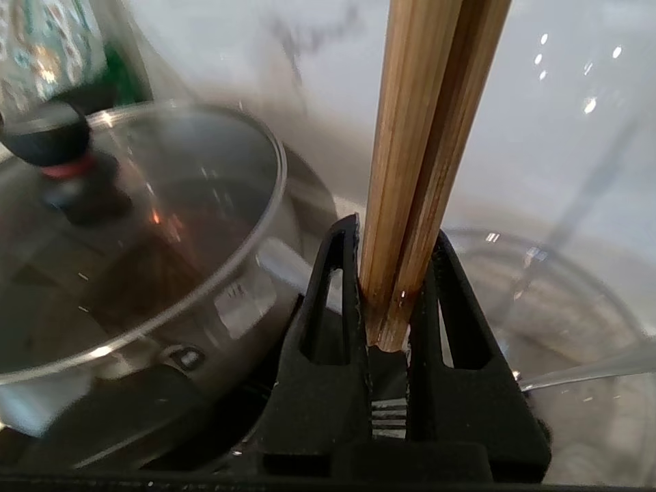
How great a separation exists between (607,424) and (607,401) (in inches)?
0.57

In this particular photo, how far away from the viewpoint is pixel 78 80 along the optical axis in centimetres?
43.6

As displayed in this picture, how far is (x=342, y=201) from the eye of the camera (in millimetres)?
391

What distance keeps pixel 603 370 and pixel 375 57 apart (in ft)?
0.799

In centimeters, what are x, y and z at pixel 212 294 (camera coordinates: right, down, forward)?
(-6.2, 2.6, 24.1)

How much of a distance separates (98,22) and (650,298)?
510 mm

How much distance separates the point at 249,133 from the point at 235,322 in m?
0.147

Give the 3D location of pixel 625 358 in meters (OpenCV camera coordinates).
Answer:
(0.185, 0.070, 0.270)

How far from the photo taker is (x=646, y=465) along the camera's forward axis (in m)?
0.227

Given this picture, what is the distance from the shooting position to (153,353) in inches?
9.04

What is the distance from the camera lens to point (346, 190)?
380mm

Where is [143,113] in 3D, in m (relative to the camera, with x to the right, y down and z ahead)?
(-0.150, -0.108, 0.366)

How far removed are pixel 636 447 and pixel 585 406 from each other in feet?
0.099

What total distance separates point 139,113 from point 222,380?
230 mm

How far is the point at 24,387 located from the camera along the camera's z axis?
0.212 meters

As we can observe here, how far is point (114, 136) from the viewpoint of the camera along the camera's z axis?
14.34 inches

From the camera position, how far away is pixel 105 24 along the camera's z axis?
0.428 meters

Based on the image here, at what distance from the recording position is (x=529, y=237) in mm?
299
